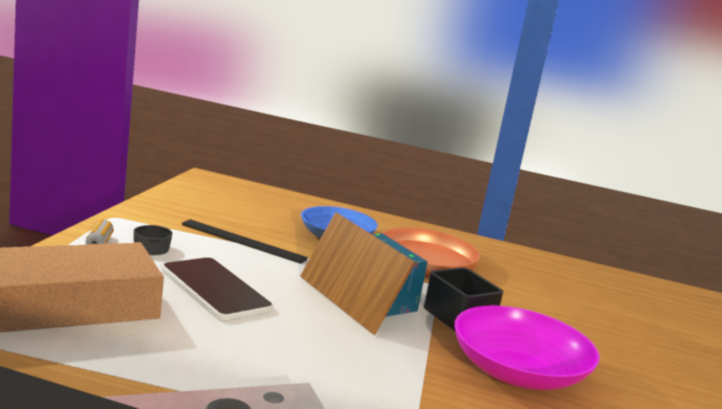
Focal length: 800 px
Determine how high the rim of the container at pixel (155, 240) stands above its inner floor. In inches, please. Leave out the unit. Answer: 0.8
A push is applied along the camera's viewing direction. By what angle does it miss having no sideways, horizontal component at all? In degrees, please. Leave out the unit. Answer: 72
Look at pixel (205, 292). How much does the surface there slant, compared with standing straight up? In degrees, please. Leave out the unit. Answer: 90
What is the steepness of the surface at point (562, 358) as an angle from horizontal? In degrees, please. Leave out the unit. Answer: 36
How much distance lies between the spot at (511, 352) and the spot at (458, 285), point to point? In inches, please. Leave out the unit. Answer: 5.2
